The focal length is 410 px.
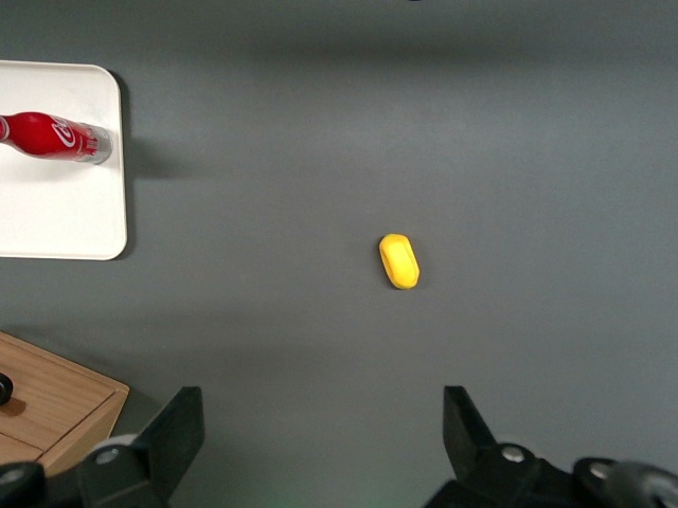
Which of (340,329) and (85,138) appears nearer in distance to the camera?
(85,138)

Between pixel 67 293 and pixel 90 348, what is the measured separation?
9.0 cm

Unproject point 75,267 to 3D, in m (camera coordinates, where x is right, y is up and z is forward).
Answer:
(-0.391, -0.018, 0.590)

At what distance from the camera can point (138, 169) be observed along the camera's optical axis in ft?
1.871

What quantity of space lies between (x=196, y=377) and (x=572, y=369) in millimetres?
589

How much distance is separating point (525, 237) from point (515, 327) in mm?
140

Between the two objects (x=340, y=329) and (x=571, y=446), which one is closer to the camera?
(x=340, y=329)

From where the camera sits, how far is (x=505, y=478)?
0.086 m

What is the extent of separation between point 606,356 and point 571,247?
19.0 centimetres

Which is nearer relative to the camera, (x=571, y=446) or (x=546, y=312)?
(x=546, y=312)

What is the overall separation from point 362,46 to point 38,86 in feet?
1.452

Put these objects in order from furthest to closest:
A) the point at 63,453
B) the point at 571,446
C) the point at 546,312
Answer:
the point at 571,446, the point at 546,312, the point at 63,453

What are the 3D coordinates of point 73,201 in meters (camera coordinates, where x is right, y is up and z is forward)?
(-0.383, 0.075, 0.574)

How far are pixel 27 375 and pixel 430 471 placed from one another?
61.2cm

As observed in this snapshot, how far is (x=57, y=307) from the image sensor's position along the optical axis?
599 millimetres

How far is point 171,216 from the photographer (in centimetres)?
58.3

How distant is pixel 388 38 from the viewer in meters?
0.552

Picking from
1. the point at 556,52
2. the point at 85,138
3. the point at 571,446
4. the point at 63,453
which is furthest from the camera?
the point at 571,446

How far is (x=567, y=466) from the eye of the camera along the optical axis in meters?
0.671

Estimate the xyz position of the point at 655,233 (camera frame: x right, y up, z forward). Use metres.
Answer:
(0.469, 0.032, 0.609)

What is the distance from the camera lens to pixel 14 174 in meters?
0.566

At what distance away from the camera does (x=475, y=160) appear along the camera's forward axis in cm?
58.3

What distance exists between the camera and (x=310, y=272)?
602 millimetres
